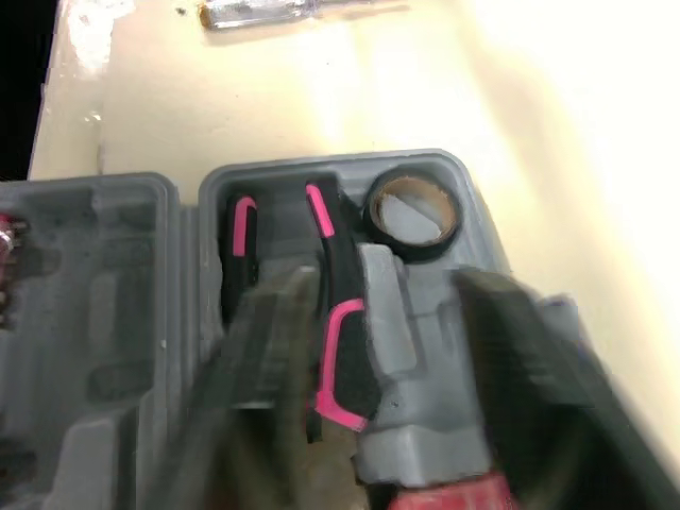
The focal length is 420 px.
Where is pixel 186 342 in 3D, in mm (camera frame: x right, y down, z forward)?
(-57, 32, 153)

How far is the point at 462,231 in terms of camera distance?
187 millimetres

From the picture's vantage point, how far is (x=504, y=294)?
7.2 cm

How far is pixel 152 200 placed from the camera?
170 mm

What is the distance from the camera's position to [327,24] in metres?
0.247

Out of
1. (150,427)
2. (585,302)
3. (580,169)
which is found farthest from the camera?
(580,169)

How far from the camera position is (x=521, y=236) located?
0.197m

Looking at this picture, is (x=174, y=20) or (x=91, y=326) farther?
(x=174, y=20)

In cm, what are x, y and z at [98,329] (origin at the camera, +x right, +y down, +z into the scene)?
(-9.1, 2.8, 15.5)

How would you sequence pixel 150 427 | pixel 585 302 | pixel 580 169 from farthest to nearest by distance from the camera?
1. pixel 580 169
2. pixel 585 302
3. pixel 150 427

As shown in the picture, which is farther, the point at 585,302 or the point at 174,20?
the point at 174,20

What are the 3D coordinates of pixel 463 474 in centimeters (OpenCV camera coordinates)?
(4.2, 7.4, 14.0)

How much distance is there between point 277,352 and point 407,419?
0.106 m

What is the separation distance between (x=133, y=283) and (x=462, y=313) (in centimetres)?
13.6

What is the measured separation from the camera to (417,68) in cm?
23.8

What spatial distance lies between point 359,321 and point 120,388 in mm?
89

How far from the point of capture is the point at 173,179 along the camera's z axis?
0.195m

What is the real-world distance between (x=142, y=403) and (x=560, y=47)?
0.299 metres

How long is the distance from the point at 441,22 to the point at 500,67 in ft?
0.155

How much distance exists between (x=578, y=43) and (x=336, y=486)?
290mm

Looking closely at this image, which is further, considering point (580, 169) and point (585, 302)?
point (580, 169)

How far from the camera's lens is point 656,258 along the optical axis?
7.83 inches

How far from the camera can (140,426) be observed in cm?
14.0
